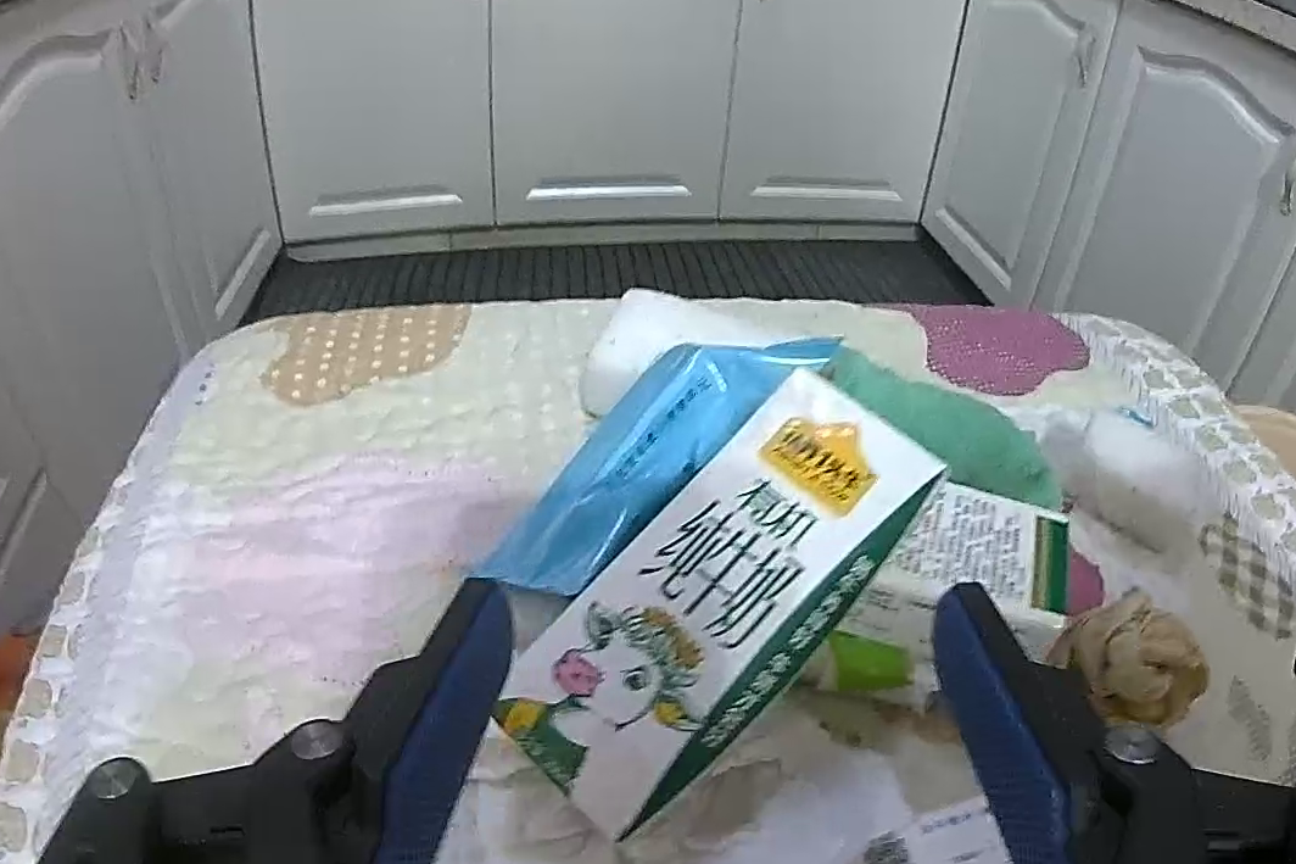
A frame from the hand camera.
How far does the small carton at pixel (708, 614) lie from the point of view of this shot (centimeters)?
16.3
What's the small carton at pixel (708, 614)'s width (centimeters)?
4.8
